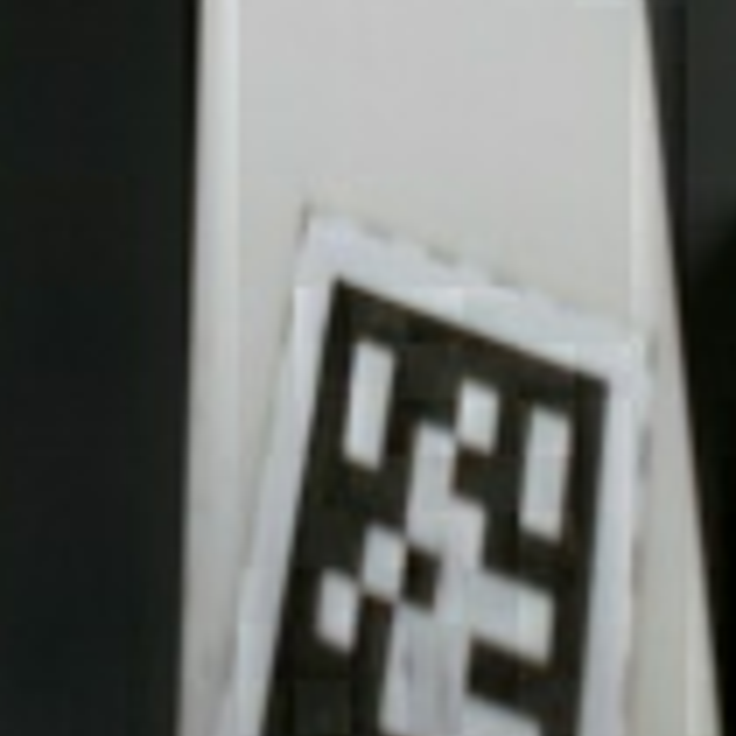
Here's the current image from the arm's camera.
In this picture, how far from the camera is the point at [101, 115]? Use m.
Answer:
0.183 meters
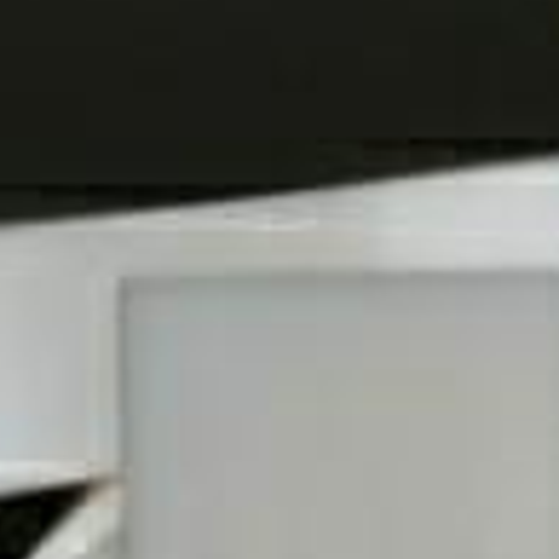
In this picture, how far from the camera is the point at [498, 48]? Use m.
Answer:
0.160 meters
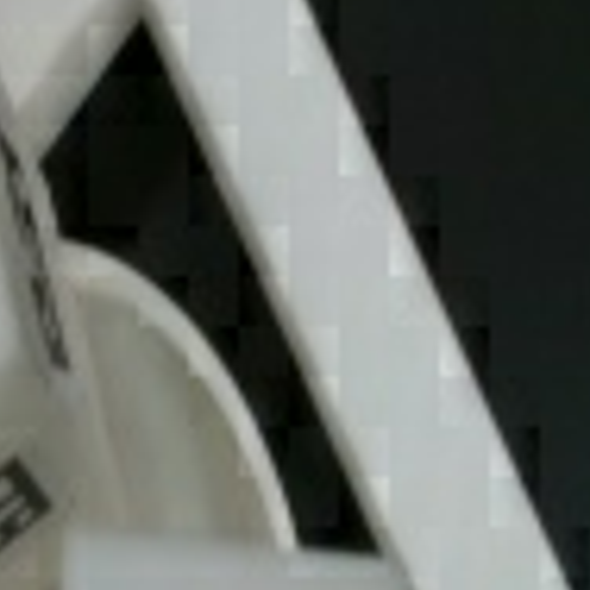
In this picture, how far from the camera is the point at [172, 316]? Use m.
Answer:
0.168 meters
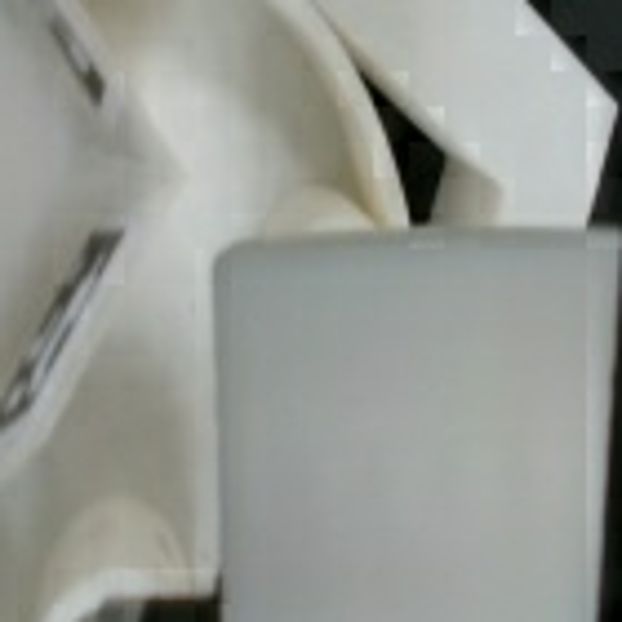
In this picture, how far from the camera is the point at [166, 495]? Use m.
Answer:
0.157 meters
